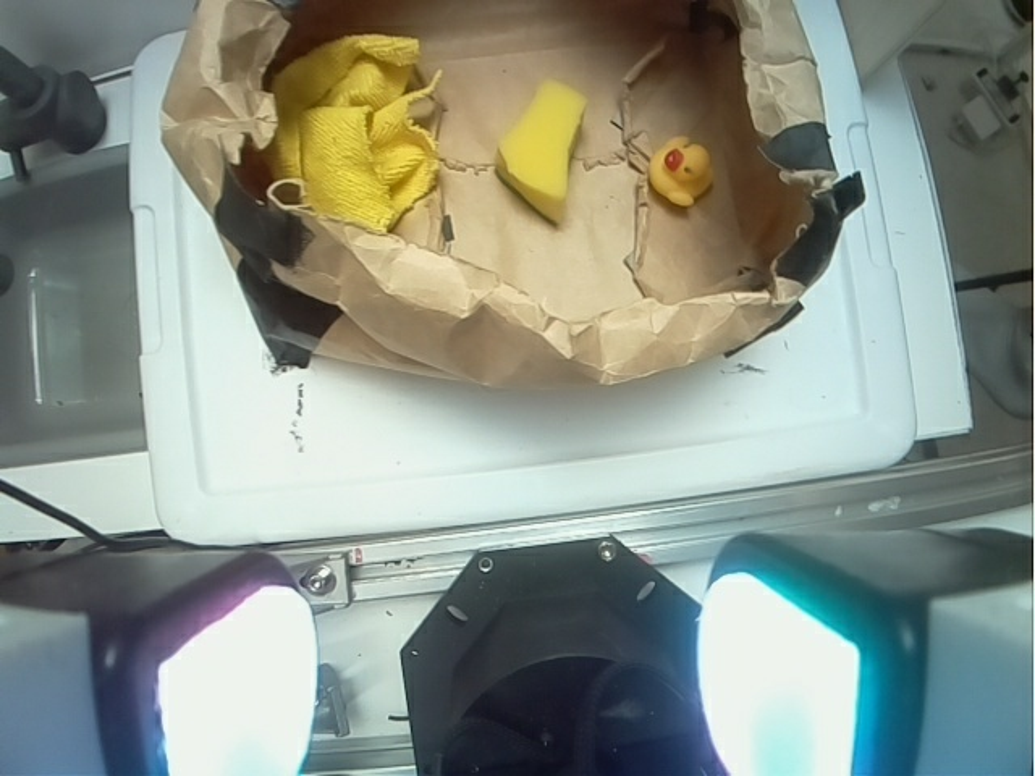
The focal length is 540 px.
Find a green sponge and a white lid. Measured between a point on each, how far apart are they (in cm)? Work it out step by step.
Green sponge: at (545, 149), depth: about 26.4 cm
White lid: at (487, 455), depth: about 27.5 cm
Difference in the image plane: about 15.7 cm
Depth difference = 27.5 - 26.4 = 1.1 cm
Distance = sqrt(difference in the image plane^2 + depth difference^2) = sqrt(15.7^2 + 1.1^2) = 15.7 cm
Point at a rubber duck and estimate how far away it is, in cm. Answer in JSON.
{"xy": [680, 170], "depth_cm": 25.9}
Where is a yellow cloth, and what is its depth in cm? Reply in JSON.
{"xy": [348, 146], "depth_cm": 24.5}
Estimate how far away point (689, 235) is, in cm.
27.8
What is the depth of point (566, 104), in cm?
26.9
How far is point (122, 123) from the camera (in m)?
0.291
